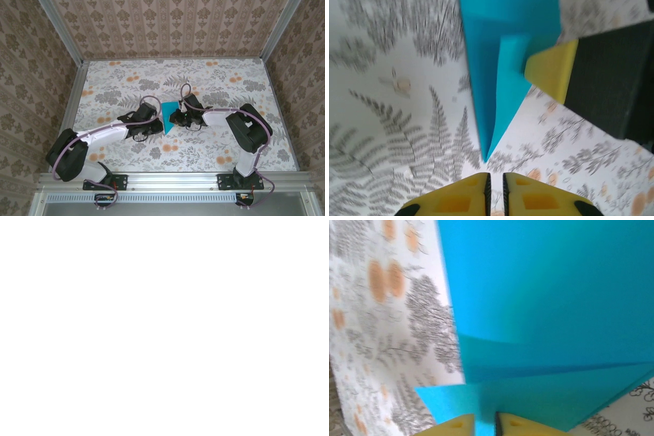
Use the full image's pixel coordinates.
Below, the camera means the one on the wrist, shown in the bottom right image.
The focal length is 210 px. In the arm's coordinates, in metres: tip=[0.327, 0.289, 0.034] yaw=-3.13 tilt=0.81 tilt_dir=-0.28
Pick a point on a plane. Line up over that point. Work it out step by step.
Plane: at (552, 294)
Going straight down, the gripper lands at: (487, 421)
Error right in the picture: about 0.018 m
Error up in the picture: about 0.056 m
Picture right, in the arm's axes = (cos(yaw), sin(yaw)) = (cos(-3.13), sin(-3.13)) = (-1.000, -0.012)
Picture up, in the arm's axes = (-sin(yaw), cos(yaw)) = (0.012, -1.000)
Move = error right * picture right + error up * picture up = 0.018 * (-1.000, -0.012) + 0.056 * (0.012, -1.000) = (-0.017, -0.056) m
Goal = tip + move = (0.327, 0.289) + (-0.017, -0.056) = (0.310, 0.233) m
Length of the move = sqrt((-0.017)^2 + (-0.056)^2) = 0.059 m
Already lined up (within 0.02 m)? 0.059 >= 0.02, so no
